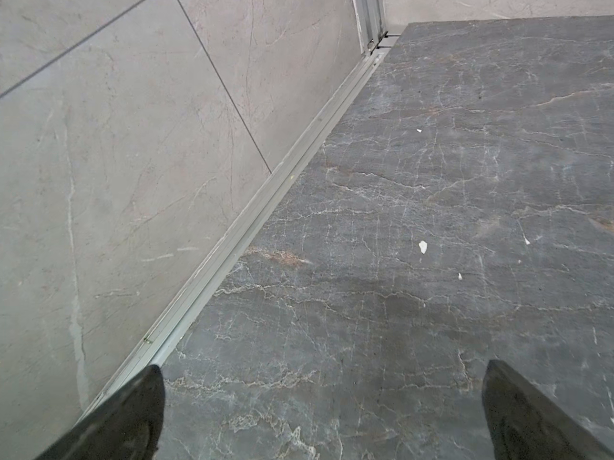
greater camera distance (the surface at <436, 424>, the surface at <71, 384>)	the surface at <71, 384>
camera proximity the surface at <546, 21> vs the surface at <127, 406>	the surface at <127, 406>
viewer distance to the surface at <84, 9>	227 mm
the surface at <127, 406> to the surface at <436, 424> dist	167 mm
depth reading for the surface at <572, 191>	228 mm
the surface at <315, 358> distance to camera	230 mm
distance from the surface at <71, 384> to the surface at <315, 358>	237 mm
